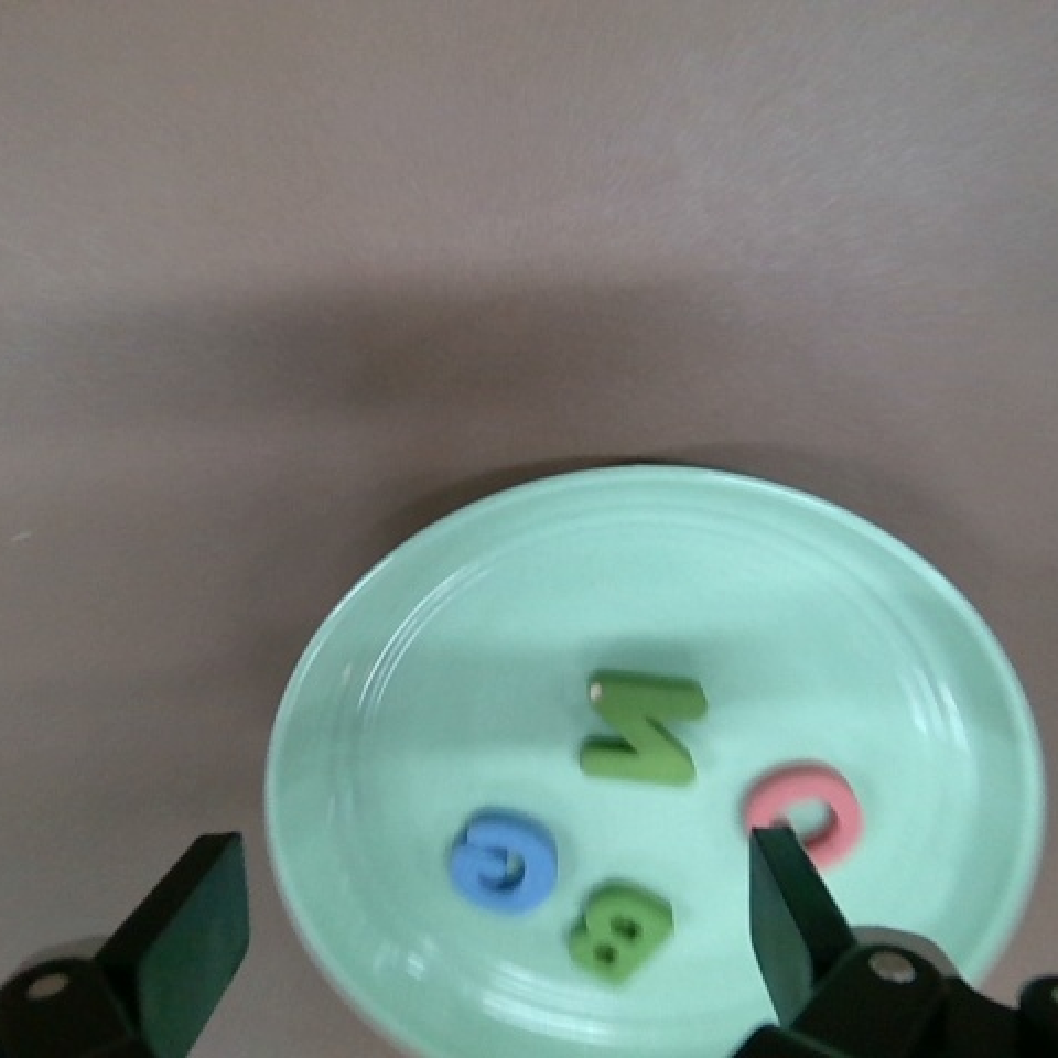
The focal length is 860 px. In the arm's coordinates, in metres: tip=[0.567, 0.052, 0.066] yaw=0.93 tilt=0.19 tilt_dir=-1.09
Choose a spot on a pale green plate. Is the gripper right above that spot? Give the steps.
Pale green plate: pixel (433, 706)
Going straight down, the gripper lands at: (533, 674)
Offset right in the image ≈ -0.028 m
Offset up in the image ≈ -0.011 m
Image right, in the arm's axes = (cos(yaw), sin(yaw)) = (cos(0.93), sin(0.93)) = (0.598, 0.802)
Image up, in the arm's axes = (-sin(yaw), cos(yaw)) = (-0.802, 0.598)
Move = offset right × image right + offset up × image up = -0.028 × (0.598, 0.802) + (-0.011) × (-0.802, 0.598) = (-0.008, -0.029) m
Target = tip + move = (0.567, 0.052) + (-0.008, -0.029) = (0.559, 0.023) m
Length of the move = √((-0.008)² + (-0.029)²) = 0.030 m
Lined up (within 0.02 m)? 0.030 ≥ 0.02, so no
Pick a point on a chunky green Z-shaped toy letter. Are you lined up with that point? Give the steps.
Chunky green Z-shaped toy letter: pixel (633, 704)
Going straight down, the gripper lands at: (533, 674)
Offset right in the image ≈ 0.028 m
Offset up in the image ≈ -0.007 m
Image right, in the arm's axes = (cos(yaw), sin(yaw)) = (cos(0.93), sin(0.93)) = (0.598, 0.802)
Image up, in the arm's axes = (-sin(yaw), cos(yaw)) = (-0.802, 0.598)
Move = offset right × image right + offset up × image up = 0.028 × (0.598, 0.802) + (-0.007) × (-0.802, 0.598) = (0.022, 0.018) m
Target = tip + move = (0.567, 0.052) + (0.022, 0.018) = (0.589, 0.070) m
Length of the move = √(0.022² + 0.018²) = 0.028 m
Lined up (within 0.02 m)? 0.028 ≥ 0.02, so no
